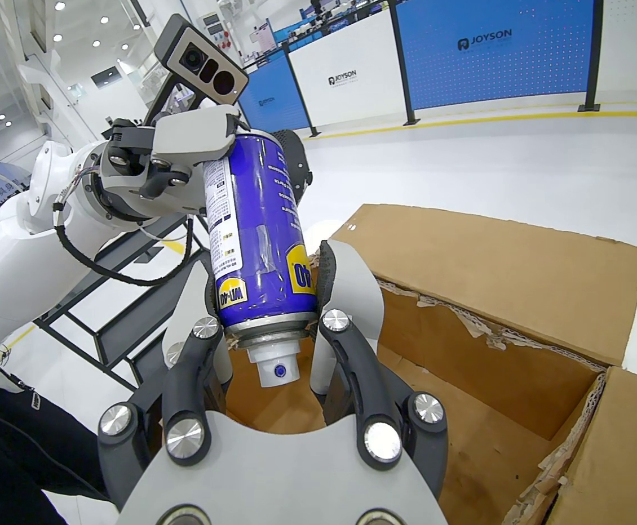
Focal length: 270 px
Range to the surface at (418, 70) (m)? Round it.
2.65

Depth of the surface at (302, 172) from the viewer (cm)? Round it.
16

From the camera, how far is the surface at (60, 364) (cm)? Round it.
180

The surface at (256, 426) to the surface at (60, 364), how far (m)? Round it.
2.36

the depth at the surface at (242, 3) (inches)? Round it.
167

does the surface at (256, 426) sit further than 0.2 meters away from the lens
yep

